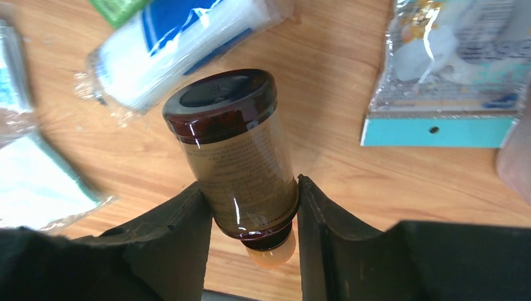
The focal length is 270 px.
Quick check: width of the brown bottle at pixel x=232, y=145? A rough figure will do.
4 cm
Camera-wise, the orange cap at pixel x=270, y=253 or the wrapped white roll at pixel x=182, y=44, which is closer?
the wrapped white roll
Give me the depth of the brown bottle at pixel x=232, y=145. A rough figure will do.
10 cm
